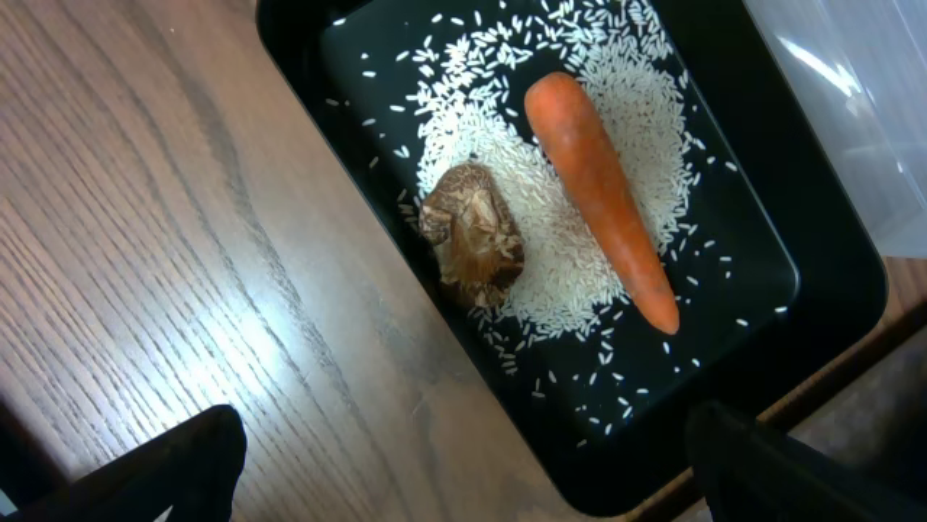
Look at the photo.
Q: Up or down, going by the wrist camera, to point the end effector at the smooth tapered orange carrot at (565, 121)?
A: Up.
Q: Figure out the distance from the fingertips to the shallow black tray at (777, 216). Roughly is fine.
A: ~236 mm.
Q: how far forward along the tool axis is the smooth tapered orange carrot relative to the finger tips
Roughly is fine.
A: ~145 mm.
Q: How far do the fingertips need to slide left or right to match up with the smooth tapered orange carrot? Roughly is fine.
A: Right by 44 mm.
